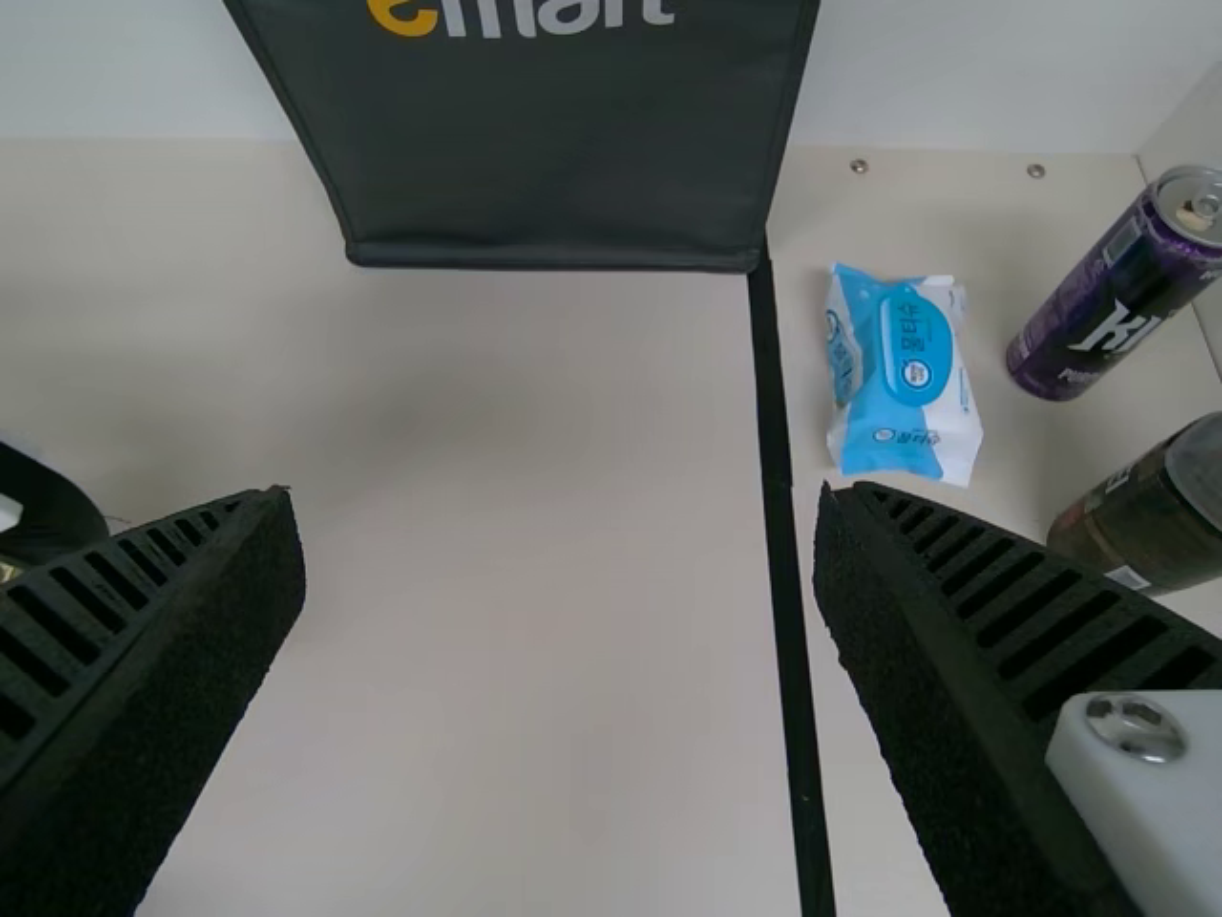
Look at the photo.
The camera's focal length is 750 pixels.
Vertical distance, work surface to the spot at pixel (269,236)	0.0 cm
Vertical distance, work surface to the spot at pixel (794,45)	17.6 cm
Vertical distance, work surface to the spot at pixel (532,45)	17.2 cm
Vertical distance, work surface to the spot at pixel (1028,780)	36.7 cm
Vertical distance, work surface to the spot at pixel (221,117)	1.9 cm
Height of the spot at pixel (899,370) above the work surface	5.8 cm
